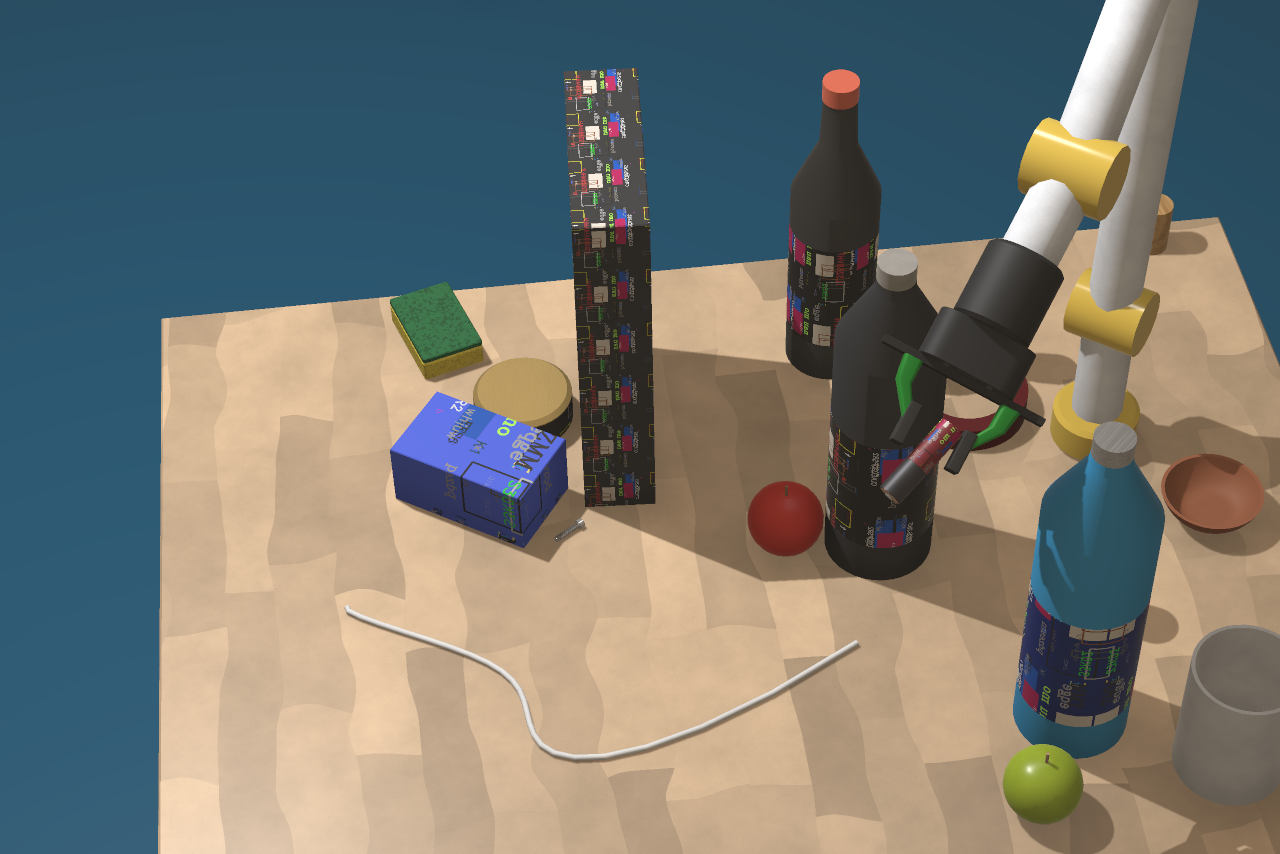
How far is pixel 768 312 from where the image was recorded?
2.346 meters

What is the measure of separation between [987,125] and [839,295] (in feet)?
4.316

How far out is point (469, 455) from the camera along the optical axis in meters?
2.147

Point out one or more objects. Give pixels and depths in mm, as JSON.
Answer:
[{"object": "bottle", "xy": [868, 423], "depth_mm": 1998}]

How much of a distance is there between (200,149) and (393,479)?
139.4 cm

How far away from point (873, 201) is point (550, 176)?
1.292 meters

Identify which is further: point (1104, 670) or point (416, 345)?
point (416, 345)

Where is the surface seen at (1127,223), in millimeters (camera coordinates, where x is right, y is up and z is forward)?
(381, 159, 2042)

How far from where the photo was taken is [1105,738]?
1.989 metres

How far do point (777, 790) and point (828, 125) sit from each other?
53.8 centimetres

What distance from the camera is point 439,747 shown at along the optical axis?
2017 mm

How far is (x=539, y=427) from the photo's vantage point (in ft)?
7.257

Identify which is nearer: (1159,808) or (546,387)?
(1159,808)

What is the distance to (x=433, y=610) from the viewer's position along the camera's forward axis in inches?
83.15

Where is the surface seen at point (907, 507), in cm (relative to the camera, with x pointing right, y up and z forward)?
(21.2, -6.4, 206.7)

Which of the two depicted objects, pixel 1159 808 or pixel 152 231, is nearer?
pixel 1159 808

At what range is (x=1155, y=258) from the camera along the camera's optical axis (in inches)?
93.96

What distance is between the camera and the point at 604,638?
2.089 m
